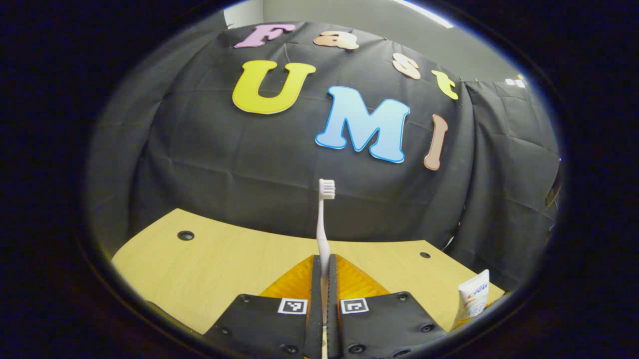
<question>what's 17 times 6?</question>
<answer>17 times 6 is 102.</answer>
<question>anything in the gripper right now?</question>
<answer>Yes, it has a toothbrush upright between its fingers.</answer>
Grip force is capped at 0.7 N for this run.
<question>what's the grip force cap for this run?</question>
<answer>0.7 N</answer>
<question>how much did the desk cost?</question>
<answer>can't tell from a photo</answer>
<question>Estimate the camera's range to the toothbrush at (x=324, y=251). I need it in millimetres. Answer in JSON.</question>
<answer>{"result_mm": 132}</answer>
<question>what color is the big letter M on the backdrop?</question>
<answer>light blue</answer>
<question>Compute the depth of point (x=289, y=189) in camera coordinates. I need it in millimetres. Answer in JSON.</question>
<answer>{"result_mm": 660}</answer>
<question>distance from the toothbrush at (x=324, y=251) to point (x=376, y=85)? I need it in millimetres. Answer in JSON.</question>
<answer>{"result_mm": 797}</answer>
